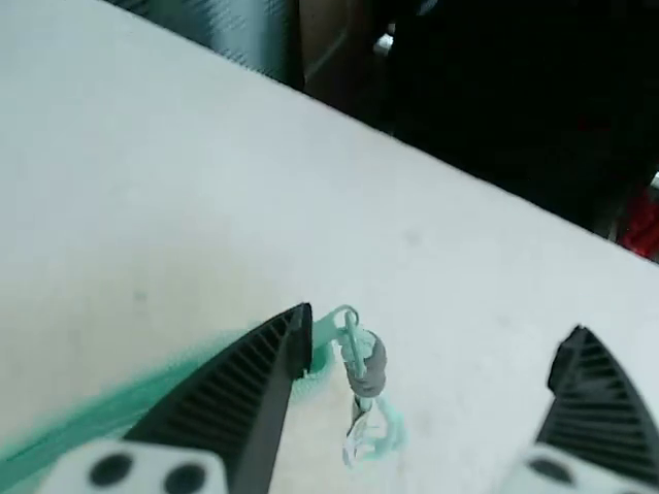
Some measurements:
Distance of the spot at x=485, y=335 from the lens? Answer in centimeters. 39.8 cm
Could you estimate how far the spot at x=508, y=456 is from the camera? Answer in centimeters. 34.4 cm
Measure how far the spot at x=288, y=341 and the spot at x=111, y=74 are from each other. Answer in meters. 0.532 m
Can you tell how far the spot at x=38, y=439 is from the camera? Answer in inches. 12.5 in
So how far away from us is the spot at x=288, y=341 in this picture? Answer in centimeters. 11.7 cm
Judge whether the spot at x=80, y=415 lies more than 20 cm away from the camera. yep
